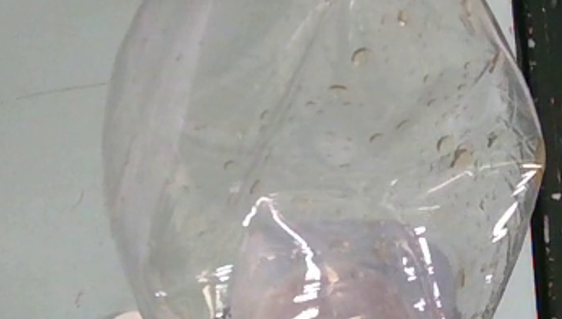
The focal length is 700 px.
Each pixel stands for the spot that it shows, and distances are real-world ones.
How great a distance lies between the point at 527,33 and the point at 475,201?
12.16 inches

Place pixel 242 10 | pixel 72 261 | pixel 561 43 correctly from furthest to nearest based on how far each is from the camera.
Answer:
pixel 72 261
pixel 561 43
pixel 242 10

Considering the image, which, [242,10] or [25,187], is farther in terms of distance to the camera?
[25,187]

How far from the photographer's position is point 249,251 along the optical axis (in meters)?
0.080

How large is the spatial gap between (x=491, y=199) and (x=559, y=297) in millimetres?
272

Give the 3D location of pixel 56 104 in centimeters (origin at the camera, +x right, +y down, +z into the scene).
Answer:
(-12.6, -3.0, 41.9)

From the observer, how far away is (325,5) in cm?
7.8

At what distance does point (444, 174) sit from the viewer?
86mm

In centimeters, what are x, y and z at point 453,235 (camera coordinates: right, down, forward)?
(2.2, 1.0, 8.7)

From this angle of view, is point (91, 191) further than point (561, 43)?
Yes

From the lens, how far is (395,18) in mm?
81

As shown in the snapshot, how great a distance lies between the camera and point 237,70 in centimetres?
8.0

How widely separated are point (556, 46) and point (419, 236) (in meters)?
0.315

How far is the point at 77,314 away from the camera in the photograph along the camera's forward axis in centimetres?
38.3

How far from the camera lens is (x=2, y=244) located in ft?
1.323

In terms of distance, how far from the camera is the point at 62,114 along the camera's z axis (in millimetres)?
416

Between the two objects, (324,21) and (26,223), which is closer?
(324,21)

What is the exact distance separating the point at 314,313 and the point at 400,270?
0.039ft

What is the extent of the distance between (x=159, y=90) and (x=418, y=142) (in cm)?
3.1

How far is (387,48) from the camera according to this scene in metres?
0.082

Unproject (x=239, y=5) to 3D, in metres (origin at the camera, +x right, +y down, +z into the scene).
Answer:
(-0.004, -0.016, 0.079)

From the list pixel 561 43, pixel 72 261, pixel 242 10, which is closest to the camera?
pixel 242 10
